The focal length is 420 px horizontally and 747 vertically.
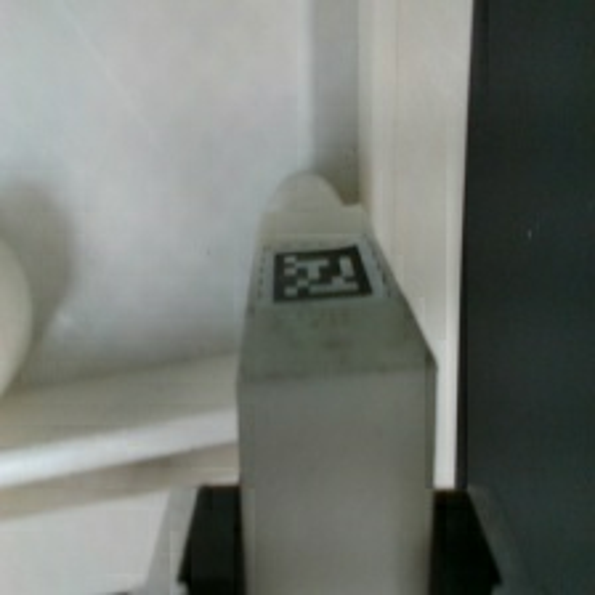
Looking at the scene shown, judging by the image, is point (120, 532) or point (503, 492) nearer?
point (120, 532)

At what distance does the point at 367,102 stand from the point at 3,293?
0.418 feet

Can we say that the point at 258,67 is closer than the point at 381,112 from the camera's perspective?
No

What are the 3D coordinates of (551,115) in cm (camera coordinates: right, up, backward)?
(8.9, 3.6, -15.1)

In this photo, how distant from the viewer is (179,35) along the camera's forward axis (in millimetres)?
137

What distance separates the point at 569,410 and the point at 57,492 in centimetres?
19.4

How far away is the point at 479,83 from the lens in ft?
0.483

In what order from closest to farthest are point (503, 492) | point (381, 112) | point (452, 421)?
point (381, 112) → point (452, 421) → point (503, 492)

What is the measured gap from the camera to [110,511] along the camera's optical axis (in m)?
0.141

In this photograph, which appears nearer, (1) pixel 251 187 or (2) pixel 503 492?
(1) pixel 251 187

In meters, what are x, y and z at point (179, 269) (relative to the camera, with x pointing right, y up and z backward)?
(-0.044, 0.005, -0.152)

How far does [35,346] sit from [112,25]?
7.2 cm

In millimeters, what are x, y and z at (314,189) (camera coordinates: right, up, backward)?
(4, 20, -142)

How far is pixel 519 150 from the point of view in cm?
15.2

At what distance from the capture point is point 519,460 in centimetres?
17.7

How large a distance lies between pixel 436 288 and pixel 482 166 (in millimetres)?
42

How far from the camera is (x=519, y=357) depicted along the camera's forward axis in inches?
6.60

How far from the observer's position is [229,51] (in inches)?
5.47

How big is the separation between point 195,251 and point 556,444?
0.504 ft

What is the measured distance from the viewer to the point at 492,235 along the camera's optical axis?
0.158 metres

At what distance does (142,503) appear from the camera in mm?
140

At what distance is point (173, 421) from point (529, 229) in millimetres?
134

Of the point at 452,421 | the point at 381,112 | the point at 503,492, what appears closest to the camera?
the point at 381,112
